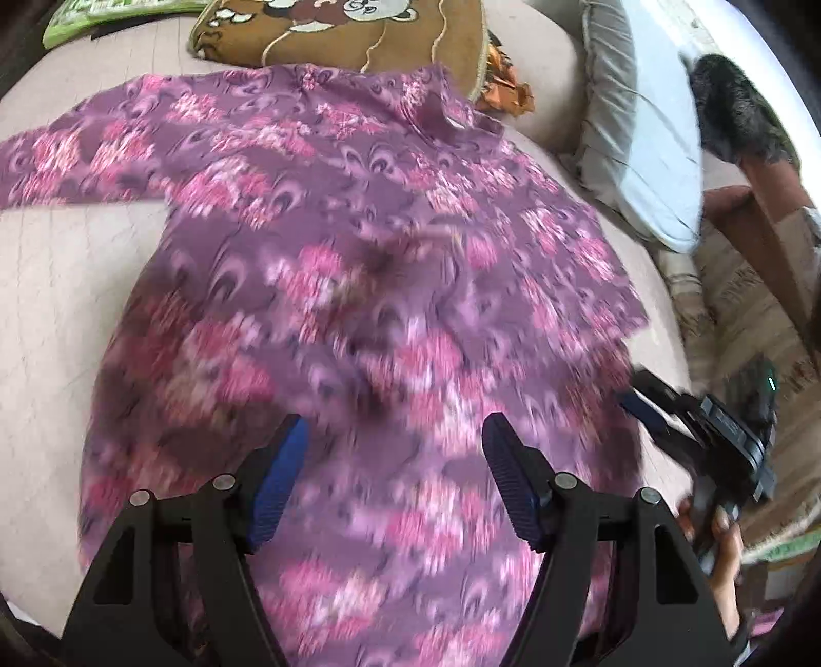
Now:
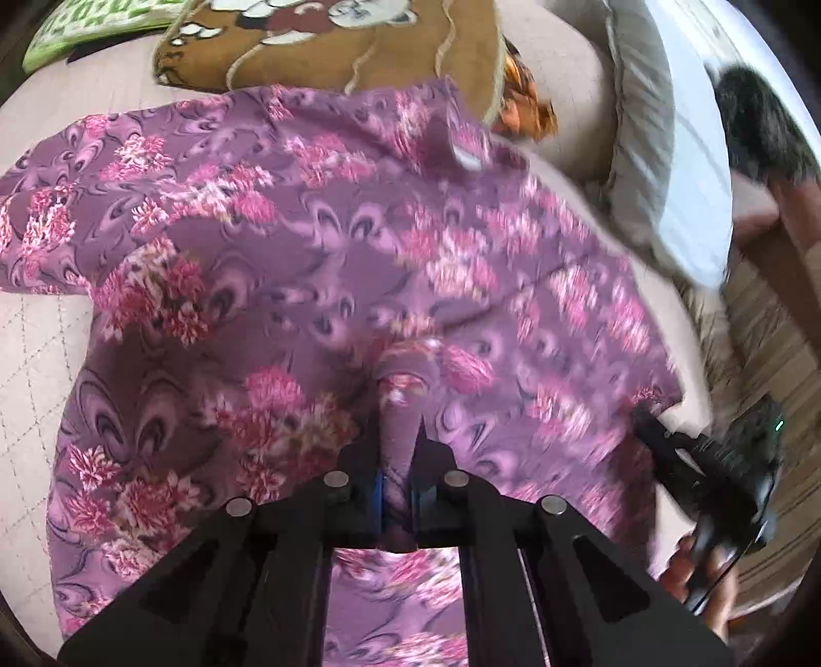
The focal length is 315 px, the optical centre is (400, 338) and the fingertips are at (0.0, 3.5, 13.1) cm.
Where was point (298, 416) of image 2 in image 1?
[340, 275]
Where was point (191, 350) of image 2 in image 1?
[259, 229]
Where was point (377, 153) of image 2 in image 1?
[387, 117]
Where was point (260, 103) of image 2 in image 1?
[294, 77]
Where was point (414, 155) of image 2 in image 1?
[415, 120]
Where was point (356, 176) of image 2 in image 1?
[373, 132]
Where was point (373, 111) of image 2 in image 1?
[385, 87]
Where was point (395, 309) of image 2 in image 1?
[405, 218]
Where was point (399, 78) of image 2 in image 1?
[403, 62]
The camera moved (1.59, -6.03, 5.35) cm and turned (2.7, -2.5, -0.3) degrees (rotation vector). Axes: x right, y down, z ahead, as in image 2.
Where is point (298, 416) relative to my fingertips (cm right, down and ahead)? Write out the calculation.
Same point in image 1: (340, 275)
Lens distortion: small
Without the rotation = (340, 275) rotated by (-2.7, 2.5, 0.3) degrees = (355, 290)
Disparity in y = 290 - 416 = -126 px
Pixels from centre = 290 - 338 = -48 px
Depth = (focal length × move down - pixels from centre × move ahead) / disparity = (315 × (-6.03) - (-48) × 5.35) / (-126) = (-1899.45 - (-256.8)) / (-126) = -1642.65 / (-126) = 13.0 cm
Right of the camera ≈ -4.4 cm
Down from the camera ≈ 3.4 cm
From the fingertips = (right, down, depth) - fingertips = (-4.4, 3.4, 13.0) - (0.0, 3.5, 13.1) = (-4.4, -0.1, -0.1) cm
Between the fingers? maybe
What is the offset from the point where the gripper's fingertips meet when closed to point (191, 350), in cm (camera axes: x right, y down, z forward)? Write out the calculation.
Same point in image 1: (259, 229)
Lens distortion: too large to triangulate
Depth by eye ≈ 11.6 cm
Right of the camera ≈ -9.2 cm
Down from the camera ≈ 0.5 cm
From the fingertips = (right, down, depth) - fingertips = (-9.2, 0.5, 11.6) - (0.0, 3.5, 13.1) = (-9.2, -3.0, -1.5) cm
Between the fingers? no
